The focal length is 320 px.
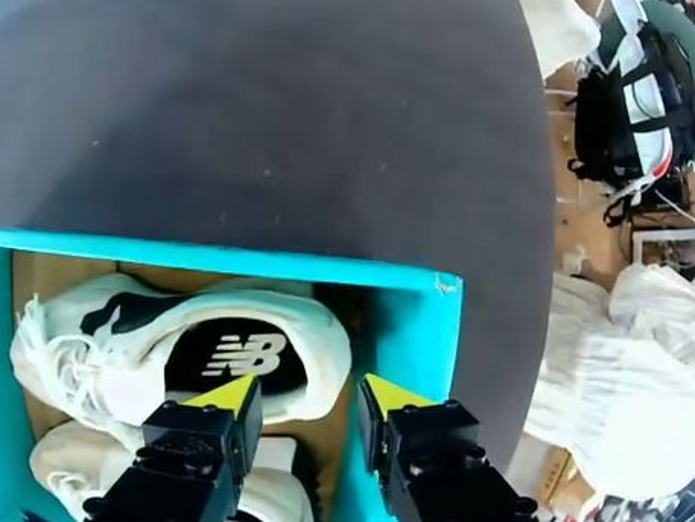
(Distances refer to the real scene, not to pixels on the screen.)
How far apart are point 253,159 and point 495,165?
9.41 inches

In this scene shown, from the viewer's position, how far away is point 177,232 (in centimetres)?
23.7

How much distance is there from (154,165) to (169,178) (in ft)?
0.067

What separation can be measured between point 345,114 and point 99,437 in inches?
14.23

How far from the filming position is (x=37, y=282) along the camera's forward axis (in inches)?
7.74

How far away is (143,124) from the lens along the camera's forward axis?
0.225m

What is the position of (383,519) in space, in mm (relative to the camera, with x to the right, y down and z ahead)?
(29, 168, 159)

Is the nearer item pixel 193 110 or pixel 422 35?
pixel 193 110

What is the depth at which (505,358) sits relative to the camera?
12.29 inches

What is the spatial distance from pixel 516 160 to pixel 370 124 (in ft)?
0.560

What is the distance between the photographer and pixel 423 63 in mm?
282

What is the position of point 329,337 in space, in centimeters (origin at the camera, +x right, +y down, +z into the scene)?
(-0.9, 3.9, 16.2)

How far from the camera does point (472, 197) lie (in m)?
0.295

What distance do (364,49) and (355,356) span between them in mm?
292

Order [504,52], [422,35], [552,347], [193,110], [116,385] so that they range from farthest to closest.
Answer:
[552,347] > [504,52] > [422,35] > [193,110] > [116,385]

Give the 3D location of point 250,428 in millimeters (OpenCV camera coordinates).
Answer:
(-31, 57, 94)

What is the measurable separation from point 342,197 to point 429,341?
0.509 ft

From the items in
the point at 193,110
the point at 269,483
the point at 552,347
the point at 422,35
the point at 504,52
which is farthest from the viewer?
the point at 552,347

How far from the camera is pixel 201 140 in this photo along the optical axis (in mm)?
239

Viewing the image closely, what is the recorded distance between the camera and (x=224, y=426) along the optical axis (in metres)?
0.075

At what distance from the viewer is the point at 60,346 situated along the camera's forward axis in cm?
13.9

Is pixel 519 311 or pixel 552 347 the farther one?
pixel 552 347
